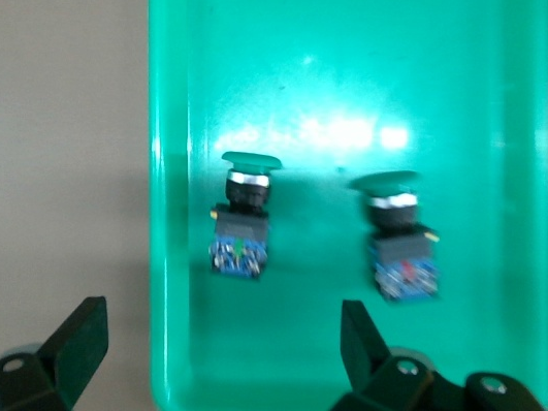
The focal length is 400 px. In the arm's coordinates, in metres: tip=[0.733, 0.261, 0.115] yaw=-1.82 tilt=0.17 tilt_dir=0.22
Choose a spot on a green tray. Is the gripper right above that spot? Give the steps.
Green tray: pixel (354, 38)
Spot straight below the gripper: (247, 264)
Gap right in the image ≈ 0.073 m
Gap up in the image ≈ 0.150 m
Image right, in the arm's axes = (cos(yaw), sin(yaw)) = (cos(-1.82), sin(-1.82)) = (-0.247, -0.969)
Image up, in the arm's axes = (-sin(yaw), cos(yaw)) = (0.969, -0.247)
Move = gap right × image right + gap up × image up = 0.073 × (-0.247, -0.969) + 0.150 × (0.969, -0.247) = (0.127, -0.108) m
New position = tip + move = (0.733, 0.261) + (0.127, -0.108) = (0.860, 0.153) m
Length of the move = √(0.127² + (-0.108)²) = 0.167 m
Lined up (within 0.02 m)? 0.167 ≥ 0.02, so no
